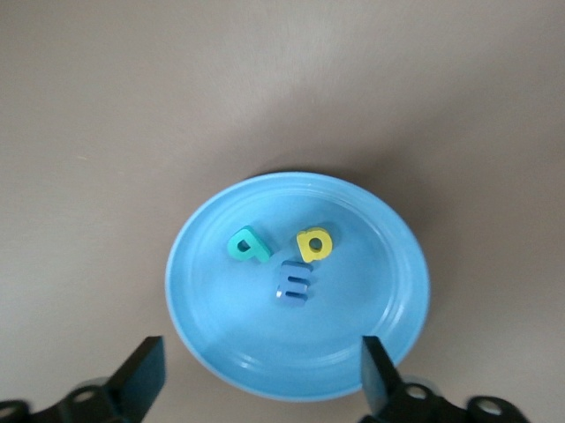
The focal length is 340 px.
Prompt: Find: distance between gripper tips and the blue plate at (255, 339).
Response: ~134 mm.

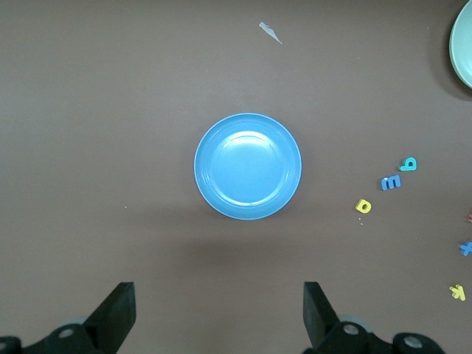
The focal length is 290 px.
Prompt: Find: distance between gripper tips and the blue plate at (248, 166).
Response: ~391 mm.

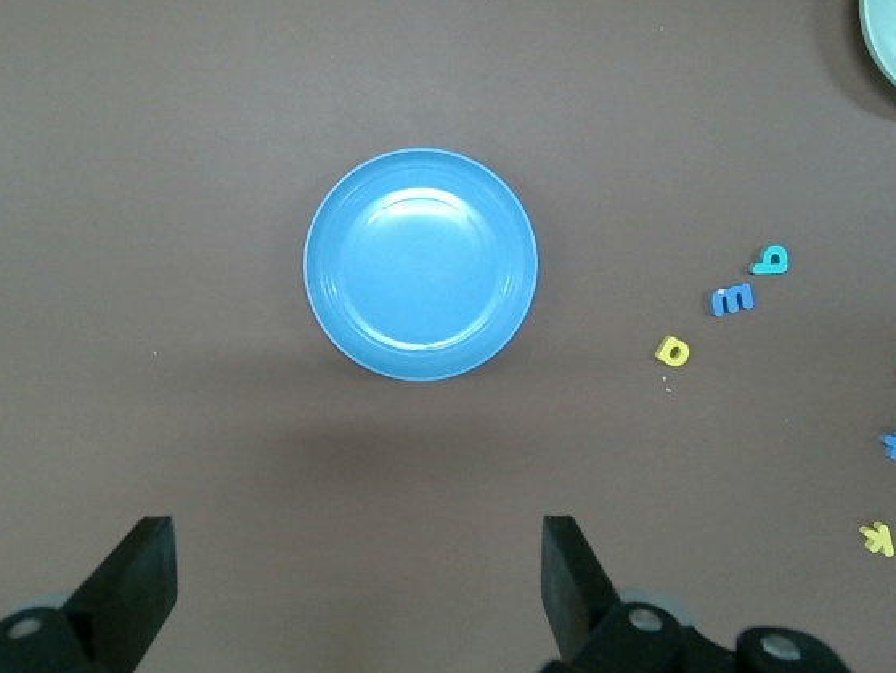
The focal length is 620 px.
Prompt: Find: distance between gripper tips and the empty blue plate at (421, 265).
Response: ~391 mm.

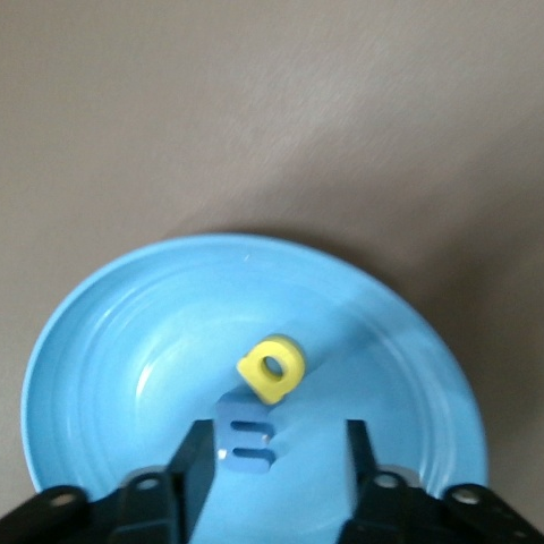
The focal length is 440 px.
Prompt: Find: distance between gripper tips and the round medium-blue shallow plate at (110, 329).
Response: ~89 mm.

